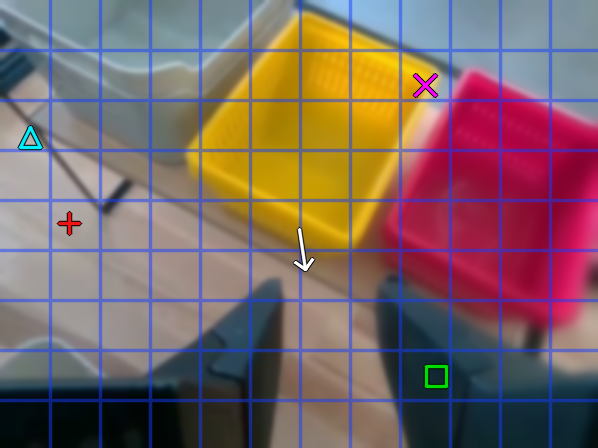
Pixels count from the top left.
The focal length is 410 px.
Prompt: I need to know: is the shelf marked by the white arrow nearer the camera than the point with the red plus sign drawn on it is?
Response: yep

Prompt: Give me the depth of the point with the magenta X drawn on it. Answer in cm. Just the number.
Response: 29.1

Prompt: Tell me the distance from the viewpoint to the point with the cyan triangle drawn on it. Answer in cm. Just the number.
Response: 49.6

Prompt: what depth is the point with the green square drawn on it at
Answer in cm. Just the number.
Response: 7.1

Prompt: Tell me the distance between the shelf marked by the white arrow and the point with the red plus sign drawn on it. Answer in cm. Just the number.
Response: 30.7

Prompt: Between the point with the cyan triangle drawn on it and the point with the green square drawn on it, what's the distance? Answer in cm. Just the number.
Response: 57.3

